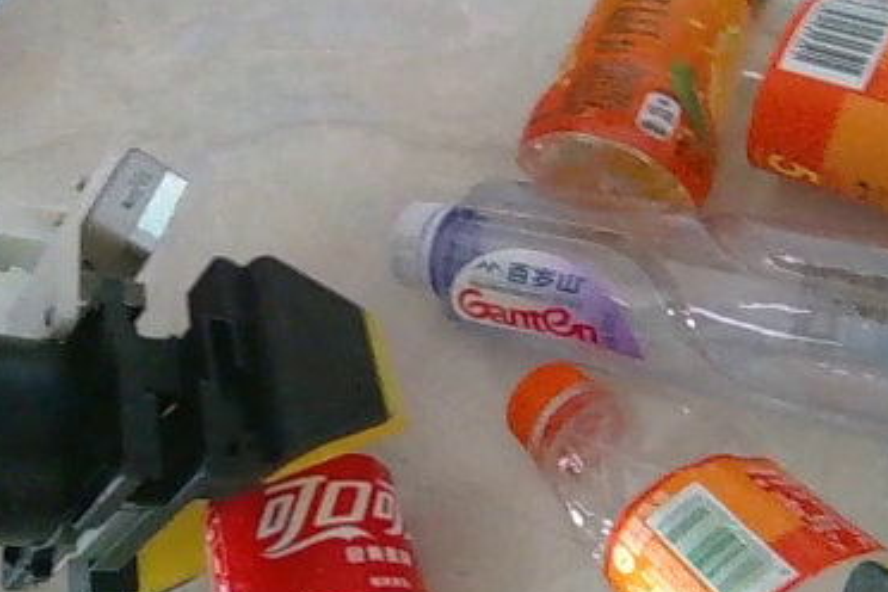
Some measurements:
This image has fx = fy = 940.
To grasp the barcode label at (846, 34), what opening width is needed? Around 1.0 inches.
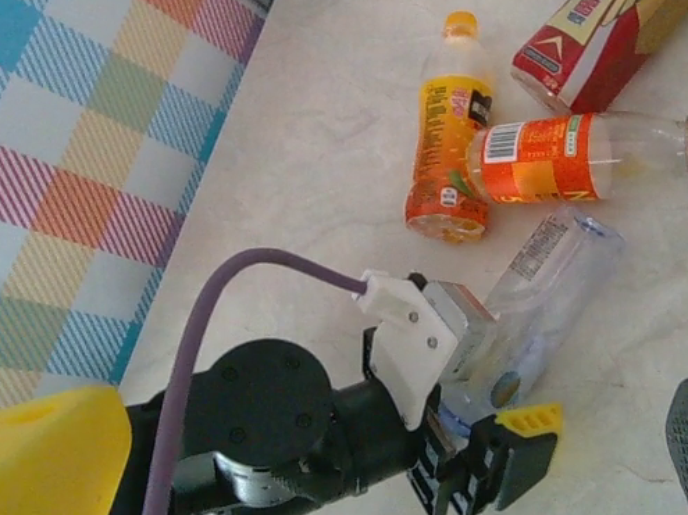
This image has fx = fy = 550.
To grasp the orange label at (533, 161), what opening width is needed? Around 2.9 inches.
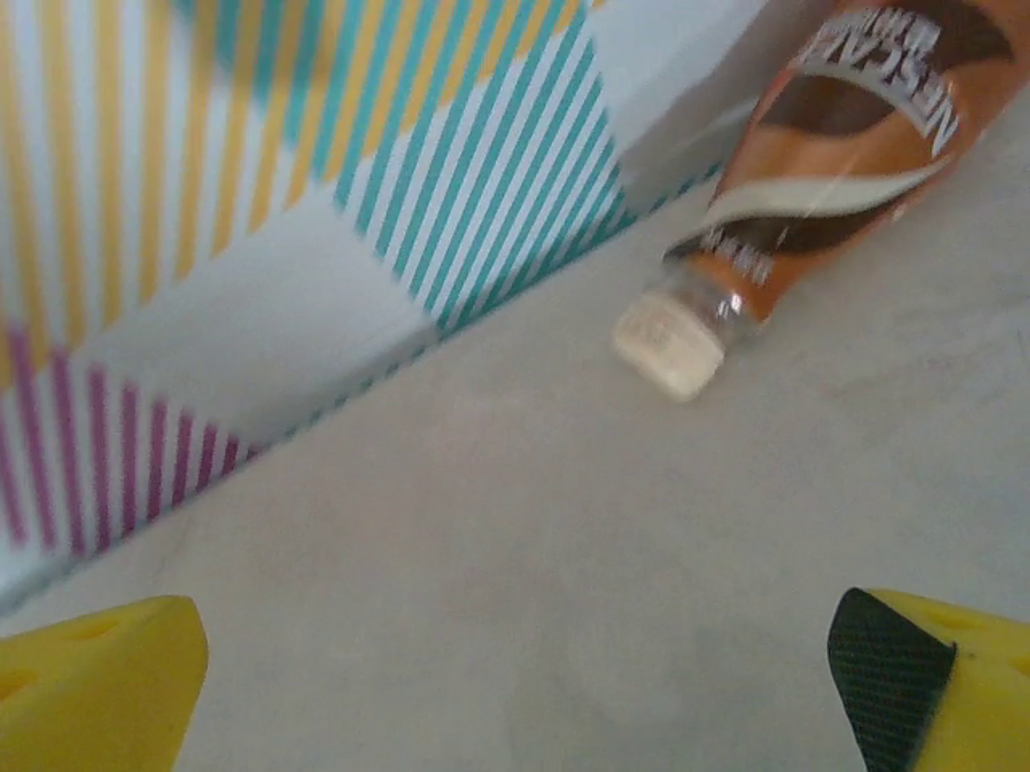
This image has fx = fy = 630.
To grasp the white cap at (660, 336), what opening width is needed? Around 1.2 inches.
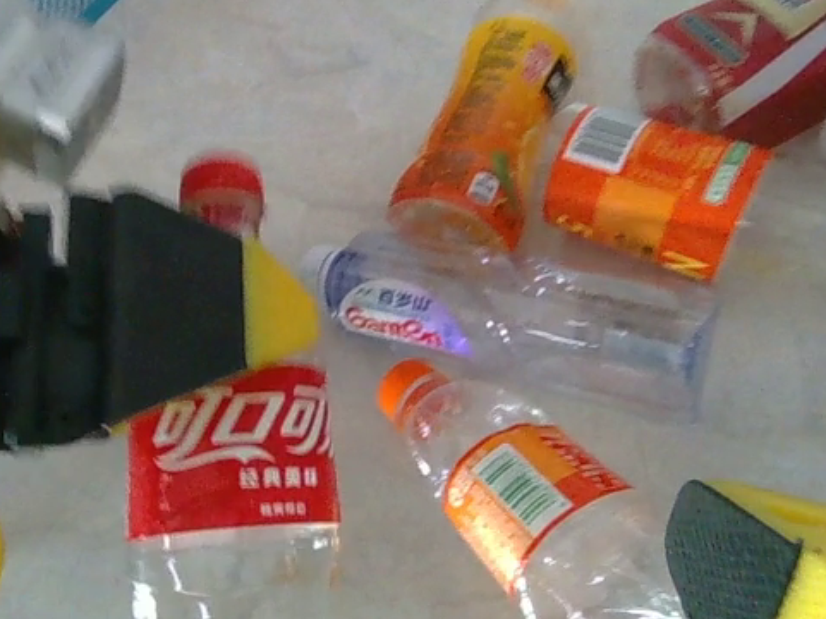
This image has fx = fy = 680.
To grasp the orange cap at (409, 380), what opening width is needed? Around 0.8 inches.
